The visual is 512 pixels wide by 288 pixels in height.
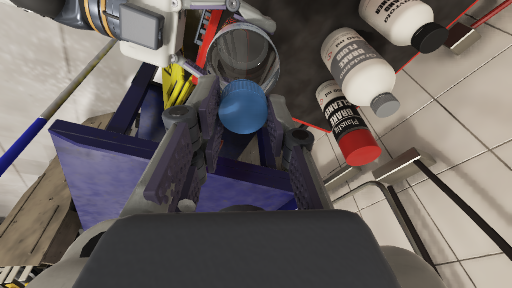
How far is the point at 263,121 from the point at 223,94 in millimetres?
33

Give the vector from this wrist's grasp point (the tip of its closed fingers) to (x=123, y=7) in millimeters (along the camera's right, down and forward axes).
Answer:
(-115, -109, 51)

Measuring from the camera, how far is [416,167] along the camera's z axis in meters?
0.57

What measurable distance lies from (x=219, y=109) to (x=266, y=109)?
0.102 ft

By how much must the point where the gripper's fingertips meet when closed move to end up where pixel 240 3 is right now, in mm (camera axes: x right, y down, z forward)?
(-8, -133, 79)

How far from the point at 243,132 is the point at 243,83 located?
0.110 feet

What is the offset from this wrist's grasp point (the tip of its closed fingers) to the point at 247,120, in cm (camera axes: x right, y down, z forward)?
(0.2, 0.1, 0.4)

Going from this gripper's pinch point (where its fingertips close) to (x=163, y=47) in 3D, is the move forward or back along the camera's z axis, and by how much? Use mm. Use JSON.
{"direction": "forward", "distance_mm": 92}

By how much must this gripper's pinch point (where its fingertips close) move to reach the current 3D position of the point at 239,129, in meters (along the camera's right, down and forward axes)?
(-0.003, 0.007, 0.008)

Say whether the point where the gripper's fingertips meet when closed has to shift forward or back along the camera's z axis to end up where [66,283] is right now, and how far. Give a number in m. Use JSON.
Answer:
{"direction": "back", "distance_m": 0.097}

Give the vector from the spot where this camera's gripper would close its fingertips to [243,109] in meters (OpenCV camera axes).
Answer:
(0.000, -0.005, -0.001)

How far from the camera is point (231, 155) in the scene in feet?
5.22

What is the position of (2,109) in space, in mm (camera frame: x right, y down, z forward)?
(-1835, -250, 1421)

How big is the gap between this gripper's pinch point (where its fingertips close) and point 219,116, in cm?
1.6

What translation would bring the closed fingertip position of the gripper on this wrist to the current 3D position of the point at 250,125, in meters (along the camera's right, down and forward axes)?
(0.004, 0.004, 0.006)

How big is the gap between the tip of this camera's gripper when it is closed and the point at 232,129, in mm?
13

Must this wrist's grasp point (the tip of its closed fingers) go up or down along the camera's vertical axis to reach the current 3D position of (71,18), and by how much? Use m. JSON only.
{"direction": "up", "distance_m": 0.114}

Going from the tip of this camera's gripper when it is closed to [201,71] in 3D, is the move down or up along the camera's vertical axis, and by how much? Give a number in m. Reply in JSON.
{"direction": "up", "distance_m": 0.080}

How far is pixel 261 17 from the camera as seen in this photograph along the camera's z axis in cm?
21.4

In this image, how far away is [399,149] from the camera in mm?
660
